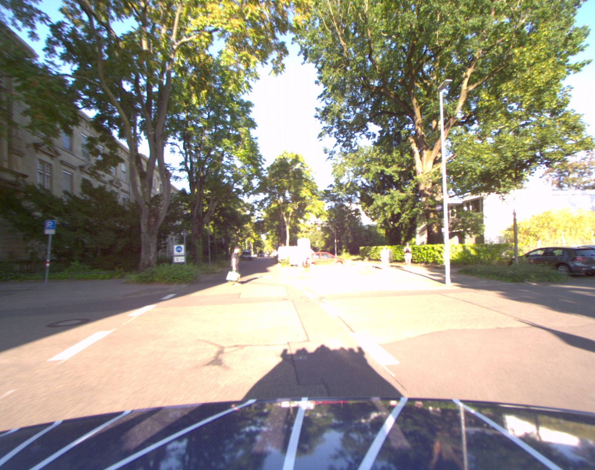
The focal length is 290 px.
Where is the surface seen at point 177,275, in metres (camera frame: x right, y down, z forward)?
(-6.20, 2.14, 15.39)

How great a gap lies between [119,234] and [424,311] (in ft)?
73.7

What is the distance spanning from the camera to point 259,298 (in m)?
10.8

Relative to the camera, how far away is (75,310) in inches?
381

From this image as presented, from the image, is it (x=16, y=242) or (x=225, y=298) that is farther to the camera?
(x=16, y=242)

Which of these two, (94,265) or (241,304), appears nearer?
(241,304)

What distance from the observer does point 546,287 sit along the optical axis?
1184 centimetres

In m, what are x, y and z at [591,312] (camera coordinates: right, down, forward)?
(7.39, 1.94, 7.11)

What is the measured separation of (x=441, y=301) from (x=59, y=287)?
57.5ft

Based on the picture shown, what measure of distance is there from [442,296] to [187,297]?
31.5ft

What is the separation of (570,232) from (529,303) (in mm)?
17268

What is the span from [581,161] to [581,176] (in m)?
4.34

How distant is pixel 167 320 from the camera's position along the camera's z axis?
7.34m

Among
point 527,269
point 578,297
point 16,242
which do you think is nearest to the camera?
point 578,297

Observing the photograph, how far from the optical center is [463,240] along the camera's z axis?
28666mm

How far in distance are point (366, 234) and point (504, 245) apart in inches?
1166

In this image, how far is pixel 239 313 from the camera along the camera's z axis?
7.89m

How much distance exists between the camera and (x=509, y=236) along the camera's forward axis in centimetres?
2113

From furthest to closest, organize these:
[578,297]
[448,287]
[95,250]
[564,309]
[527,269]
1. [95,250]
2. [527,269]
3. [448,287]
4. [578,297]
5. [564,309]

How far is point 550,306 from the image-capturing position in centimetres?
790

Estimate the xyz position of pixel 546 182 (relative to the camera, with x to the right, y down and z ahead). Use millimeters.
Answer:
(40233, -8483, 46969)

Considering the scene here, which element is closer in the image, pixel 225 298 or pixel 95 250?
pixel 225 298

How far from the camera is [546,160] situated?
12.8 metres
